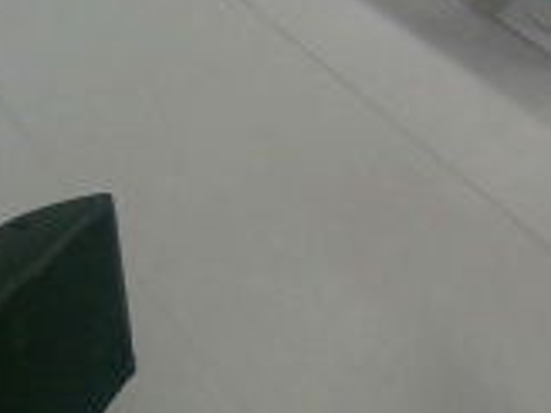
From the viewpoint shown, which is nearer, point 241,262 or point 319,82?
point 241,262

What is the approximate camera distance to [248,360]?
8.36 inches

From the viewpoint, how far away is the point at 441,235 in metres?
0.213

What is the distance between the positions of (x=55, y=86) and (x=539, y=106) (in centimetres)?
17.5

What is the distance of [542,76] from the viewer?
231mm

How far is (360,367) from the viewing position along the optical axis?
202 mm

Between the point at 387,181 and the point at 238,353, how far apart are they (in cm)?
6.8

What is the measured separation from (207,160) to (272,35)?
0.183ft

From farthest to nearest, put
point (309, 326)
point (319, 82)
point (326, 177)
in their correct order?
point (319, 82), point (326, 177), point (309, 326)

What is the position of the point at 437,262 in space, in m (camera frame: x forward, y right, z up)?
(0.210, 0.047, -0.016)

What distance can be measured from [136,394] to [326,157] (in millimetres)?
89

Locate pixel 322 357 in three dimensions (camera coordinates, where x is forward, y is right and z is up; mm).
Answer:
(206, 14, -41)

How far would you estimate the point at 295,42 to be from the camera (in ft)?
0.877

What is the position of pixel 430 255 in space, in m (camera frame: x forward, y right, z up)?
(0.211, 0.046, -0.014)

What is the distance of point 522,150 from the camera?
0.719 ft

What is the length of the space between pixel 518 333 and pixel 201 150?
121 millimetres

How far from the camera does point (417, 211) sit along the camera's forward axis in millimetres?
219

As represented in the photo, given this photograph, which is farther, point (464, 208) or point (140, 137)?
point (140, 137)

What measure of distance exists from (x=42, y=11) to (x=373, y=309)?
19.0cm

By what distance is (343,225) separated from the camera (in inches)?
8.85

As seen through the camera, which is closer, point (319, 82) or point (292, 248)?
point (292, 248)

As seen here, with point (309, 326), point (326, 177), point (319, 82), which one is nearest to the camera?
point (309, 326)

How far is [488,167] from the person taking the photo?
0.219 metres
